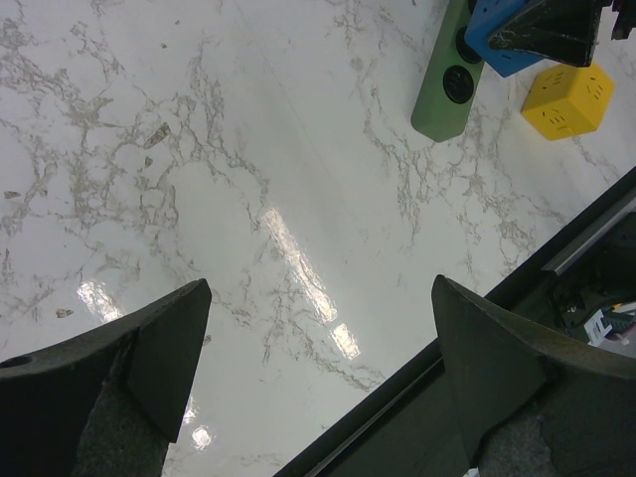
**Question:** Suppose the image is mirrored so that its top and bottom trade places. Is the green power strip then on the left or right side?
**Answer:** right

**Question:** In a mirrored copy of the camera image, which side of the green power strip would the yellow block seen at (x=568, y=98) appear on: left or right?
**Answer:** left

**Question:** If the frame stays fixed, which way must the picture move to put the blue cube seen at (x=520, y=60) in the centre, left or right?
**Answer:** left

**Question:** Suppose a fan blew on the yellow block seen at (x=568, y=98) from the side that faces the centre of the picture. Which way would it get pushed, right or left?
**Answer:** right

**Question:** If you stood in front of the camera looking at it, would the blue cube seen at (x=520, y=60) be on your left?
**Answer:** yes

